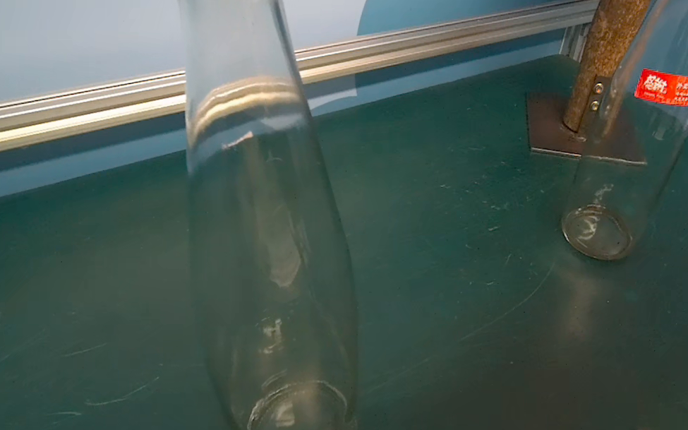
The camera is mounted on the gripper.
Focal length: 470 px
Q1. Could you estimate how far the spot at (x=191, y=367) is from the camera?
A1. 14.1 in

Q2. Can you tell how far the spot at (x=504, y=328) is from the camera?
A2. 14.7 in

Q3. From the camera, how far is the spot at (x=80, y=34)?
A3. 18.7 in

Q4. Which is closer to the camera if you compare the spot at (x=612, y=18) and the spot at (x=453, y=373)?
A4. the spot at (x=453, y=373)

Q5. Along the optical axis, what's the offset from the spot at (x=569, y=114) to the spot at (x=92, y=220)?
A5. -3.6 in

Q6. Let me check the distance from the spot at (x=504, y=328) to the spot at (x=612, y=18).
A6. 13.7 in

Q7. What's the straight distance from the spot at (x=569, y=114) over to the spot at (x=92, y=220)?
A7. 20.8 in

